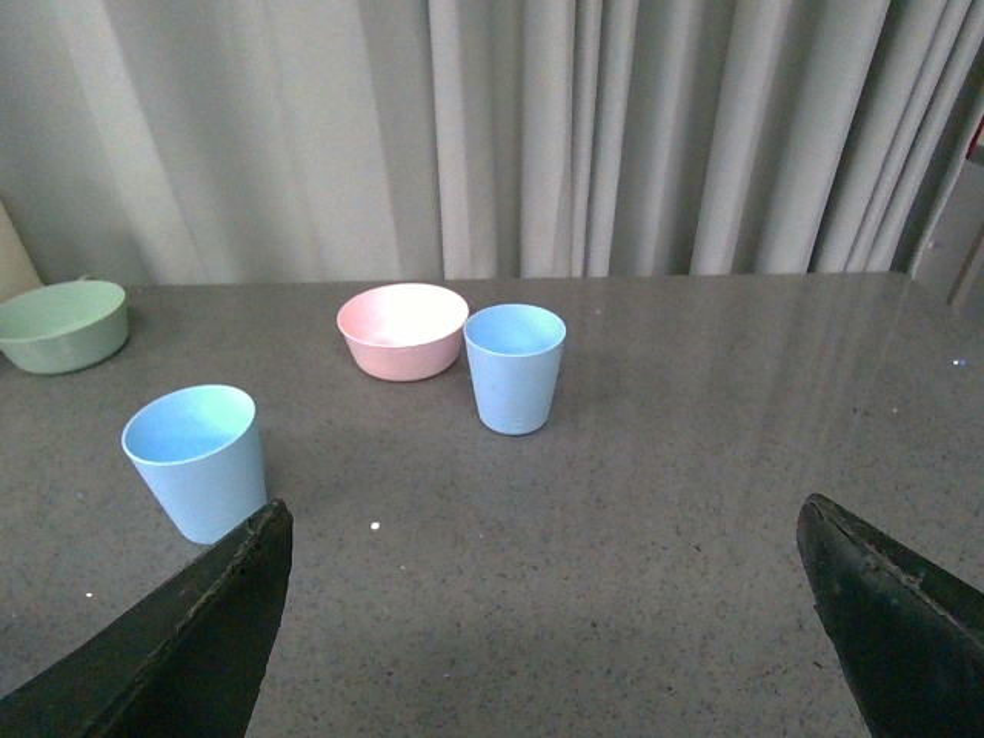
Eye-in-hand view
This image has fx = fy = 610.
### Would you say the cup at <192, 442> is less than 200 mm from the gripper's fingertips?
A: Yes B: No
B

